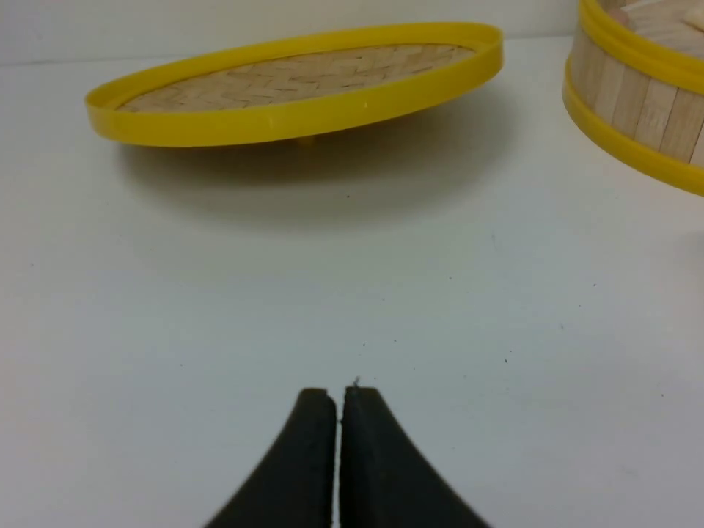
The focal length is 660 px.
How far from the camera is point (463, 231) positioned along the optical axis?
1.195 ft

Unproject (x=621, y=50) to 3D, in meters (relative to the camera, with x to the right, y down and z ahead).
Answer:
(0.150, -0.119, 0.380)

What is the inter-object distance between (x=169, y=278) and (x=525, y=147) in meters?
0.24

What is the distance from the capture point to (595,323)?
1.017 ft

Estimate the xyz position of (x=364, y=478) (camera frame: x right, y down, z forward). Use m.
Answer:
(0.002, 0.028, 0.085)

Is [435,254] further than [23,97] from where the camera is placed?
No

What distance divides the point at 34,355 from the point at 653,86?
345 mm

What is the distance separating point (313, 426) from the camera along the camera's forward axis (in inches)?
3.84

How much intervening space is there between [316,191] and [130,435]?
0.19 meters

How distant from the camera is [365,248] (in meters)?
0.35

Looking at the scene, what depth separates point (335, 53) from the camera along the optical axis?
20.05 inches

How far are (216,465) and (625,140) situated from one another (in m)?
0.30

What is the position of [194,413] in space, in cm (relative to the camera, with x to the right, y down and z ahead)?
(-6.5, 6.2, 27.3)

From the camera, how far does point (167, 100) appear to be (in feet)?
1.46

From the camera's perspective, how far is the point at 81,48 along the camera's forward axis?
541 mm

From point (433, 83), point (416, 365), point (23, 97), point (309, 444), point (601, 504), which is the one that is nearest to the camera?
point (309, 444)

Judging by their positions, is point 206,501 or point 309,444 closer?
point 309,444

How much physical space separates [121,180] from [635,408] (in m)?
0.31

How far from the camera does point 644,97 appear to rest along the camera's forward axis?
14.86 inches

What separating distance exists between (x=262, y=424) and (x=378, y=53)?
1.037 ft

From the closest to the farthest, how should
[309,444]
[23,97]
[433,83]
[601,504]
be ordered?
1. [309,444]
2. [601,504]
3. [433,83]
4. [23,97]

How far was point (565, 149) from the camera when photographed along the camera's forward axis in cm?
42.8

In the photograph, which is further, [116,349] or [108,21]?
[108,21]
